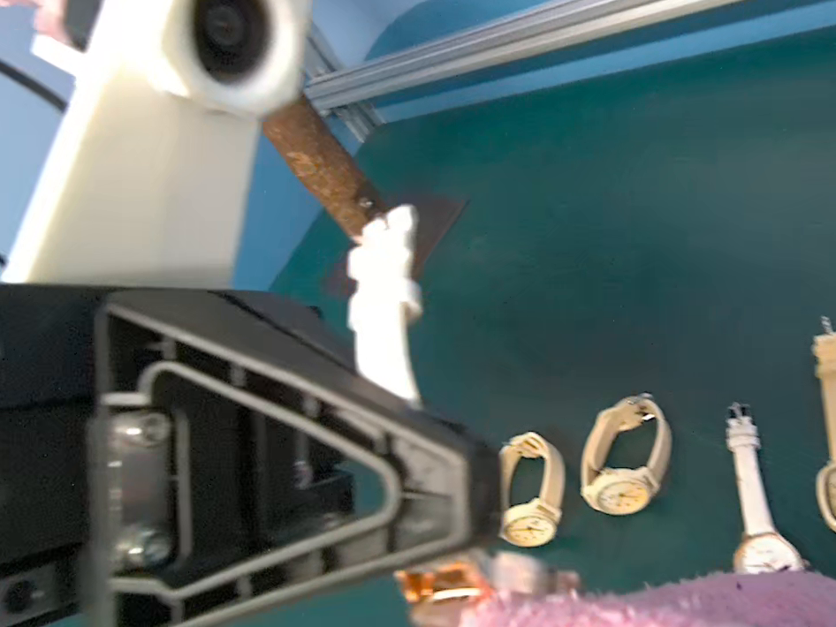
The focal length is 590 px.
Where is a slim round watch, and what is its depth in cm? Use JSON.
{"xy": [528, 521], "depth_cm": 35.8}
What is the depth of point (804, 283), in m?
0.377
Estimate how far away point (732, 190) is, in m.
0.451
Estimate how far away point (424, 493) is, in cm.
9.8
